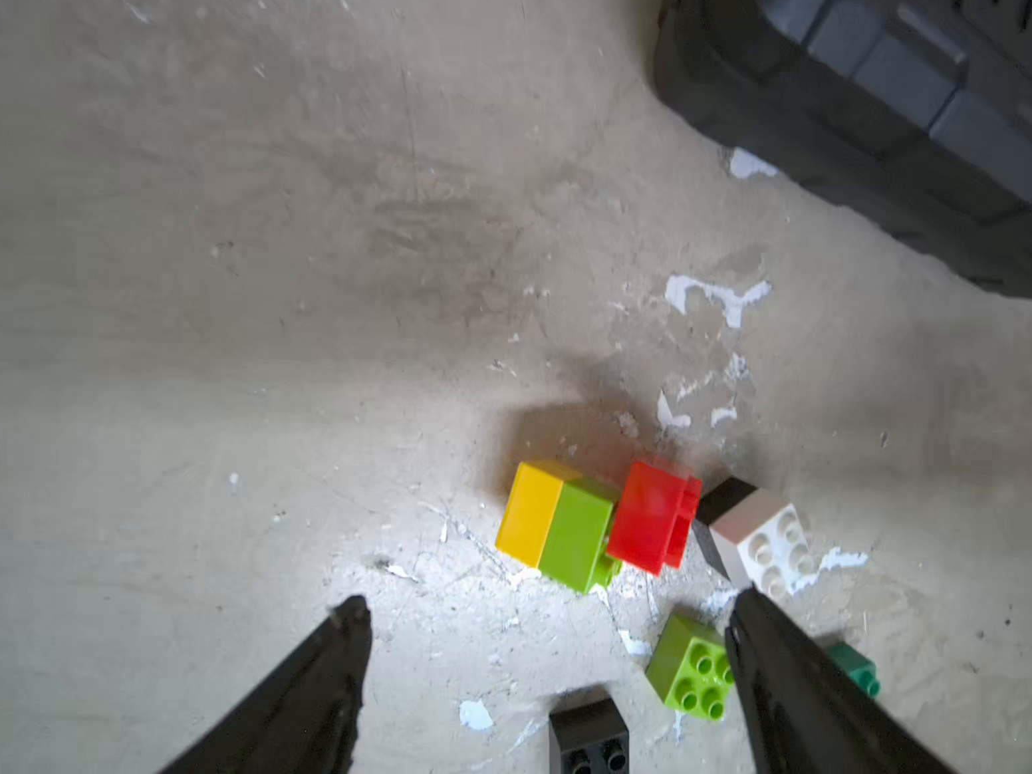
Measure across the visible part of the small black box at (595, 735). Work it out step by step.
Real span ≈ 3.4 cm
Edges: (550, 735), (628, 735)
Span in the image = 628 − 550 = 78 px
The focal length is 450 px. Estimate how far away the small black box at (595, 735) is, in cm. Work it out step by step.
Distance = focal length × real span / span in the image = 450 × 3.4 / 78 = 19.6 cm
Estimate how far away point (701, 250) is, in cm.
21.5
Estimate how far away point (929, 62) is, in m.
0.150
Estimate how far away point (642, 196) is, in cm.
20.4
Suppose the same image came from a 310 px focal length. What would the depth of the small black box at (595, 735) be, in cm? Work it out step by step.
Distance = focal length × real span / span in the image = 310 × 3.4 / 78 = 13.5 cm
